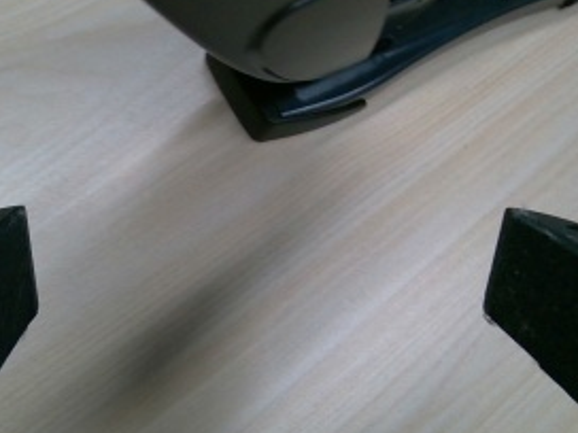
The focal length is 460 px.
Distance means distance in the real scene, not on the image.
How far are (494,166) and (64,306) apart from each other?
180mm

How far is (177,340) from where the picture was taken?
149mm

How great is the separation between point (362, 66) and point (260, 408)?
13.2 cm

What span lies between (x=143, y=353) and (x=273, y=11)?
4.27 inches

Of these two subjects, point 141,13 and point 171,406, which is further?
point 141,13

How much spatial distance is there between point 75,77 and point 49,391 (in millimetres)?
111

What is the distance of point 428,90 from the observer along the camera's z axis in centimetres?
21.0

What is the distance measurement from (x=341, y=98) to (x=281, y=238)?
5.9 cm

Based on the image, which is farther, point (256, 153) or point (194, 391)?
point (256, 153)

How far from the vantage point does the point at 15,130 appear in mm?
152

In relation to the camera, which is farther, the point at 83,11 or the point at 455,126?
the point at 455,126

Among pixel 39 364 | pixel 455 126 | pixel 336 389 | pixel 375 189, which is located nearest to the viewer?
pixel 39 364

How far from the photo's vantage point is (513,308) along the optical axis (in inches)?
3.68

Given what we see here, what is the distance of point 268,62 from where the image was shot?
0.12 m

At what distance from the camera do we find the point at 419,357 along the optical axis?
0.17m

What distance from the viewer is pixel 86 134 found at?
159mm

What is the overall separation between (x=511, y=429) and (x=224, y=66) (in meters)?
0.17

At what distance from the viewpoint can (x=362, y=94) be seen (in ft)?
0.61

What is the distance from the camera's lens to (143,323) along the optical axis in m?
0.15

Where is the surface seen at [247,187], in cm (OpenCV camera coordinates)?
(-1.6, -1.1, 17.2)

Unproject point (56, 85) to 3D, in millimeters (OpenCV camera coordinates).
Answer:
(-86, -48, 161)

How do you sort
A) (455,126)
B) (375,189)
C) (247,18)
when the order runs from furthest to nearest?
(455,126) > (375,189) > (247,18)

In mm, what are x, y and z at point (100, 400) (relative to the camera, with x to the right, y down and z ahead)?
(-59, 57, 137)
